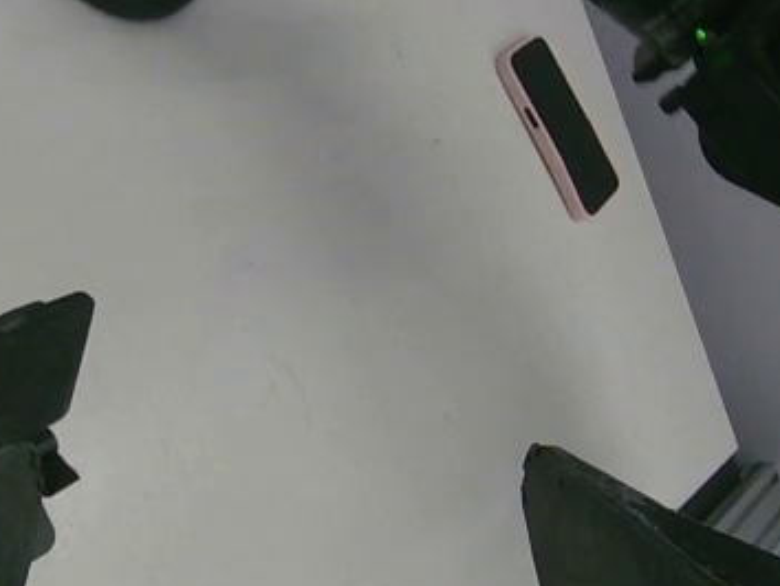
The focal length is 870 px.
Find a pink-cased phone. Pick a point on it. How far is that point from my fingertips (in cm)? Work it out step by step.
Where the fingertips would meet: pixel (279, 463), depth: about 14.9 cm
Pink-cased phone: pixel (558, 126), depth: about 69.6 cm
Forward = object depth - fingertip depth = 69.6 - 14.9 = 54.7 cm
Right of the fingertips: about 21.9 cm
Down from the fingertips: about -20.9 cm
Straight-line distance = sqrt(forward^2 + right^2 + down^2) = sqrt(54.7^2 + 21.9^2 + (-20.9)^2) = 62.5 cm
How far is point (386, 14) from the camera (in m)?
0.600
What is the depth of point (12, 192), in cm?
39.9
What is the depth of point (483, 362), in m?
0.594
